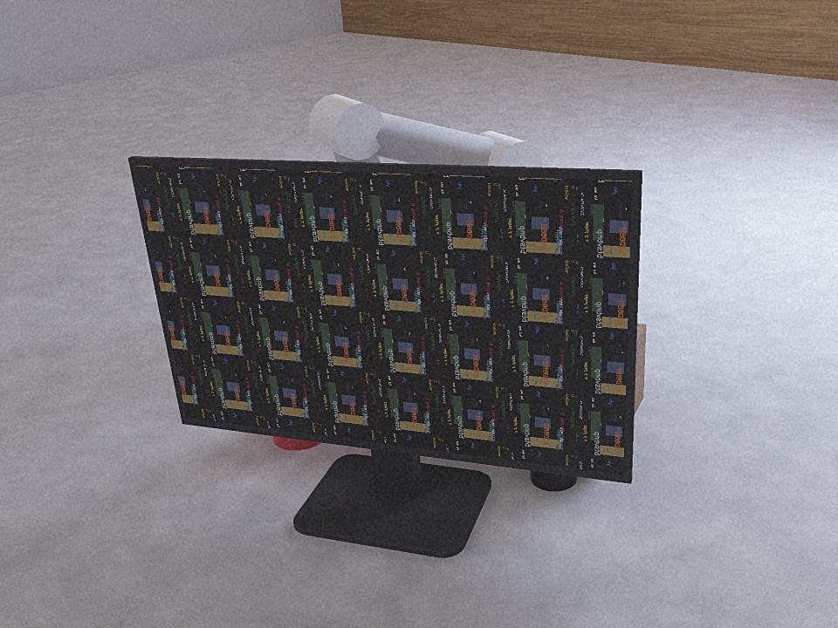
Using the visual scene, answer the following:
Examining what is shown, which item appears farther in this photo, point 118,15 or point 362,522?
point 118,15

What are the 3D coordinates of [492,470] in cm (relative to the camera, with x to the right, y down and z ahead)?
(9.8, 20.7, 123.1)

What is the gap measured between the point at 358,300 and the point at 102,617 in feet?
1.48

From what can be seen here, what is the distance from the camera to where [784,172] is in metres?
2.31

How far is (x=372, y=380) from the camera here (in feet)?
3.61

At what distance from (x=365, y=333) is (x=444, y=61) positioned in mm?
3188

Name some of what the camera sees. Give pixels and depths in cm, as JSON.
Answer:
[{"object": "monitor", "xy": [401, 324], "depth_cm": 105.5}]

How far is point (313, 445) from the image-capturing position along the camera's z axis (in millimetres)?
1312

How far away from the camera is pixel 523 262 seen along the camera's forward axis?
3.196 ft

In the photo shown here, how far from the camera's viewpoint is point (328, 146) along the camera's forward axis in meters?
1.51

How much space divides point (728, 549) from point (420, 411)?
0.39 m

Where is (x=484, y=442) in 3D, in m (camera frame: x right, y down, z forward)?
(0.076, 0.150, 1.087)

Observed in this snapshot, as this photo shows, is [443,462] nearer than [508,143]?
Yes

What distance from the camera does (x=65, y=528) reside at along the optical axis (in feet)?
3.87

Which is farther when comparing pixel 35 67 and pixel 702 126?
pixel 35 67

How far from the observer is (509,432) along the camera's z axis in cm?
106.9

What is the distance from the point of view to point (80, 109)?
3636mm

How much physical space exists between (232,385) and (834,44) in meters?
2.77
